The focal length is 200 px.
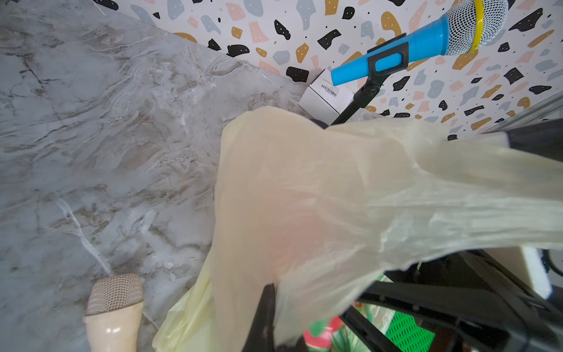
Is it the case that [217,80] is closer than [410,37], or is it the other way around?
[410,37]

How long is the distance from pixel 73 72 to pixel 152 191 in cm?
21.5

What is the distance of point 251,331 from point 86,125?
362mm

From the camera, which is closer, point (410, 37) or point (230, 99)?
point (410, 37)

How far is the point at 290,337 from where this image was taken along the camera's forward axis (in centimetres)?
6.4

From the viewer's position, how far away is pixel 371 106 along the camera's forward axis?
0.577m

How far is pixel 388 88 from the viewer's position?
0.523m

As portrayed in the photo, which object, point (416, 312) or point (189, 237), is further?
point (189, 237)

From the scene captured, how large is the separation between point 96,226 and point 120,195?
4.3 cm

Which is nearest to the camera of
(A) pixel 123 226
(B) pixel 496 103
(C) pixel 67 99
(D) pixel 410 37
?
(D) pixel 410 37

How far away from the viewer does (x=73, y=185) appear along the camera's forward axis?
0.824 ft

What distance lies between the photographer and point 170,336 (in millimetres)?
221

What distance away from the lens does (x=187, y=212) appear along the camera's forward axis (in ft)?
0.950

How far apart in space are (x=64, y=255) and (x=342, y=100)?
51.2 centimetres

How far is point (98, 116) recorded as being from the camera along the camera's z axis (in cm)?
29.0

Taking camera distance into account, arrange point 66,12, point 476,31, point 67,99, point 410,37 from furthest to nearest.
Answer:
1. point 66,12
2. point 67,99
3. point 410,37
4. point 476,31

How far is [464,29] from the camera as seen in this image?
0.208 metres

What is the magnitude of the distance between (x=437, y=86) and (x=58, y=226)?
0.794 meters

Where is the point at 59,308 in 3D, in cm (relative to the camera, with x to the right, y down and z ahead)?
(-23.5, 12.3, 21.0)

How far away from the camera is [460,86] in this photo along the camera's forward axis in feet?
1.690

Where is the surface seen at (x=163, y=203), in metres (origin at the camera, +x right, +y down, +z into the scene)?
(-0.164, 0.024, 0.282)

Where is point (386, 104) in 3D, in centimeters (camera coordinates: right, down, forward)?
(31.6, -22.0, 57.1)

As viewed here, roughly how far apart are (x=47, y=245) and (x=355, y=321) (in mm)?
327
